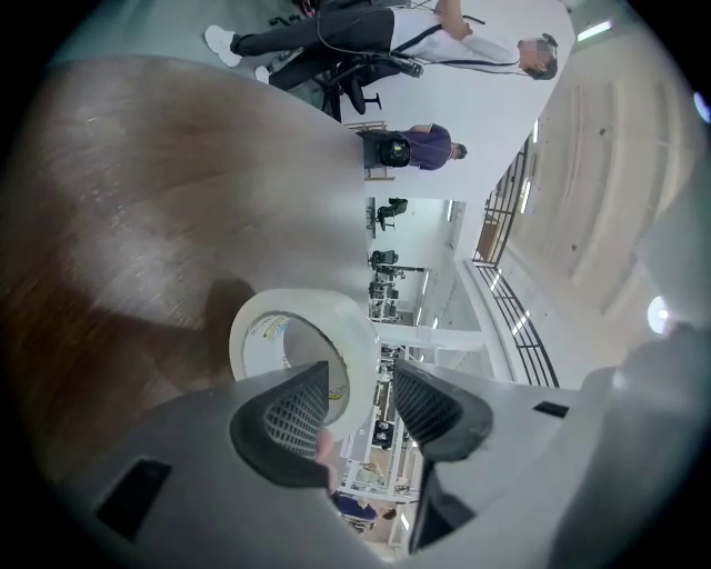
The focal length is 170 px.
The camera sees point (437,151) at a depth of 1.23 meters.
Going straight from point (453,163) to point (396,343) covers 2.75 meters.
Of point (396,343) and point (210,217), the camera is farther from point (396,343).
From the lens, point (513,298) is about 3.08 meters away.
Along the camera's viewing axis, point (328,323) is 0.10 meters out.
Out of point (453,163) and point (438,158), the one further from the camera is point (453,163).
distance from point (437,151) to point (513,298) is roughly 3.79 meters
